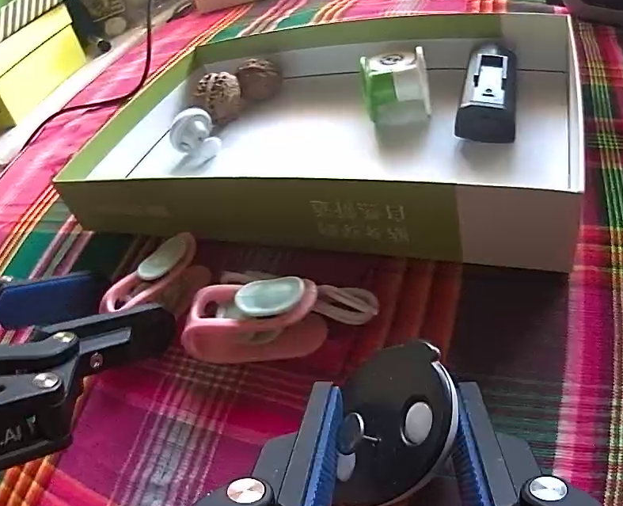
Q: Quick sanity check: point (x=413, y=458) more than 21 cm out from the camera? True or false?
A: false
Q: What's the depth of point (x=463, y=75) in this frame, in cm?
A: Maybe 24.2 cm.
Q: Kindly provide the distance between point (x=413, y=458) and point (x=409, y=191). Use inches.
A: Around 3.1 in, point to point.
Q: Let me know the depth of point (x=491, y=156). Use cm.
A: Maybe 19.2 cm.
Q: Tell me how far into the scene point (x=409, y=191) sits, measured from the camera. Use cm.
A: Roughly 14.2 cm.
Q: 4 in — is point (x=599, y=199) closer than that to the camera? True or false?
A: false
